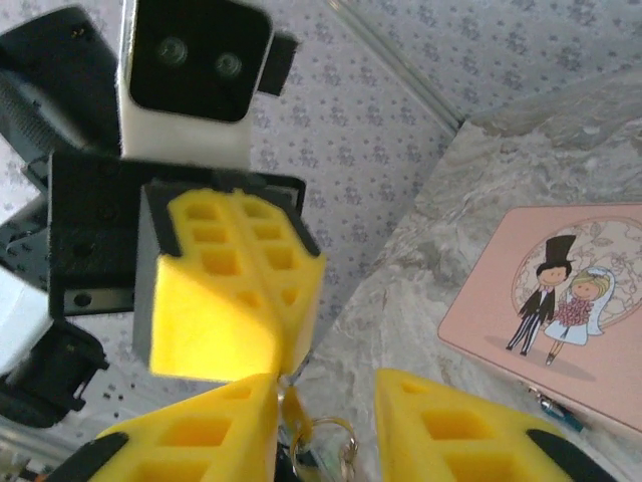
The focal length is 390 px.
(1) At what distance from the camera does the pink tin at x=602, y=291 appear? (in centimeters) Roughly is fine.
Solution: 31 cm.
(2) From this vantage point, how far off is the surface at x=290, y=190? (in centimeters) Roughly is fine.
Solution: 18 cm.
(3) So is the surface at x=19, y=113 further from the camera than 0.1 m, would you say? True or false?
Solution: True.
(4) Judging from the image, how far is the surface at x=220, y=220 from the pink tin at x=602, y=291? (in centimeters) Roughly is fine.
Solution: 32 cm.
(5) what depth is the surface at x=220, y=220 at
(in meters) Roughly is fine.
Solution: 0.12 m.
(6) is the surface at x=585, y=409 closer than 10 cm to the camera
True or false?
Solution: False.
